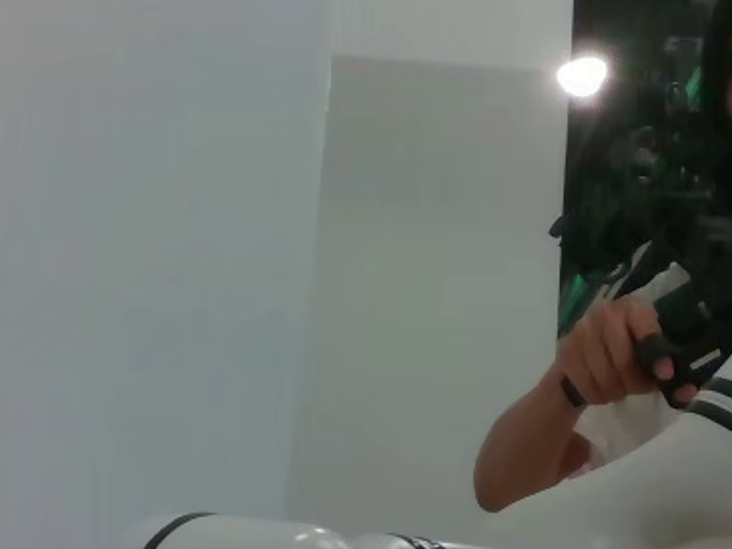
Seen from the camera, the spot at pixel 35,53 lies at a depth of 39.0 inches.
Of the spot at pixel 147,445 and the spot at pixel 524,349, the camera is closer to the spot at pixel 147,445.
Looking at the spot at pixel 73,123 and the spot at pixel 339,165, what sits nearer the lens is the spot at pixel 73,123.
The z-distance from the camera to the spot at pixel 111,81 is 39.1 inches.
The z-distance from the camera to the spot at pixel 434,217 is 83.3 inches.
